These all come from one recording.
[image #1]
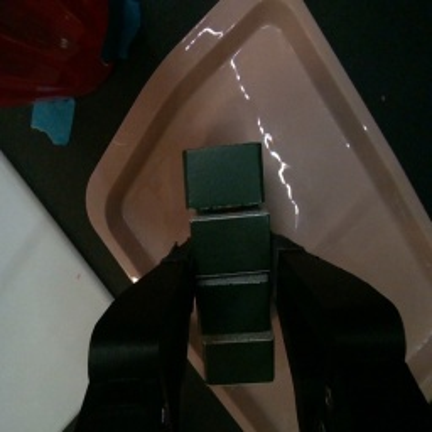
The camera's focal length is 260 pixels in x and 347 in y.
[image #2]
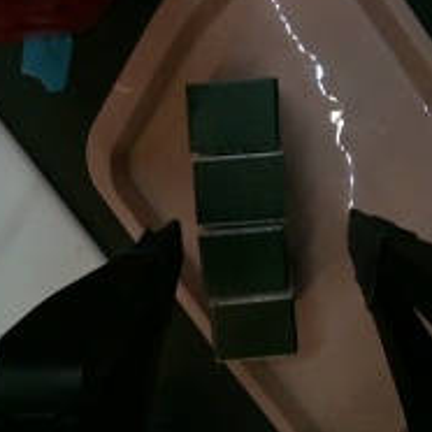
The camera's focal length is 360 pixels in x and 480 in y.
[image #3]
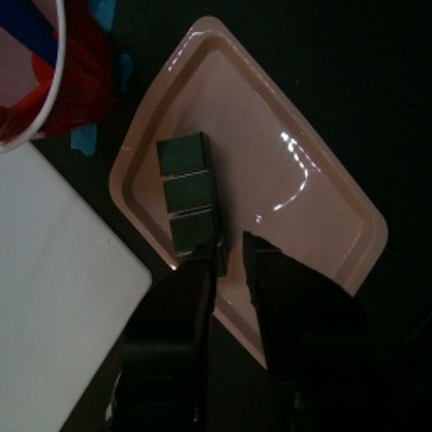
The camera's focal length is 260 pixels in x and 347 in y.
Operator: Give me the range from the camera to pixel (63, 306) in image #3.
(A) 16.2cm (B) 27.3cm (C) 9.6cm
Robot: (B)
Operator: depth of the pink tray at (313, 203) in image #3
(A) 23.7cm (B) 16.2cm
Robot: (A)
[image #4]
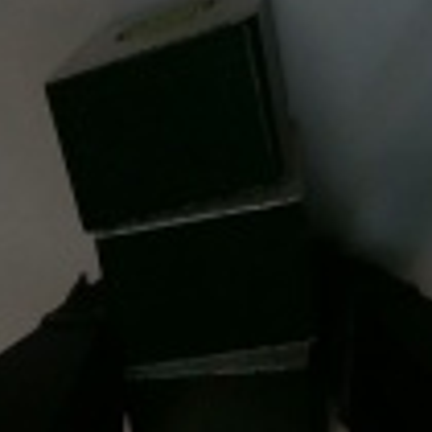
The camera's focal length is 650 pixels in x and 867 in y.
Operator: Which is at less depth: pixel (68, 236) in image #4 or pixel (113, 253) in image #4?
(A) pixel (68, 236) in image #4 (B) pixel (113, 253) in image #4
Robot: (B)
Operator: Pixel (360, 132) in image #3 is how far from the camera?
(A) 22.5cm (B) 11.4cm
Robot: (A)
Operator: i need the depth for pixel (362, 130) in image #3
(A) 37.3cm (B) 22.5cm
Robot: (B)
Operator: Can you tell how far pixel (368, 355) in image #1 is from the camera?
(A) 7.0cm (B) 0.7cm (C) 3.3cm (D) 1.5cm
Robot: (A)
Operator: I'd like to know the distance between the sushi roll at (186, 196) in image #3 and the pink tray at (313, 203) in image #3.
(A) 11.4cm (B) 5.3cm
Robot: (A)
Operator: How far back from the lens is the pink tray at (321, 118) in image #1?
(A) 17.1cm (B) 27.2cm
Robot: (A)
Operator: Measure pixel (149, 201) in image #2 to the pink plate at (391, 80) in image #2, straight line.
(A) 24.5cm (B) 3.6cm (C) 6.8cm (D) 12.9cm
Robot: (D)
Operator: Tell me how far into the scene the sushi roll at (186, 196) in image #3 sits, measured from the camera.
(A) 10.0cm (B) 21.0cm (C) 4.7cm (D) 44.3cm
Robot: (B)
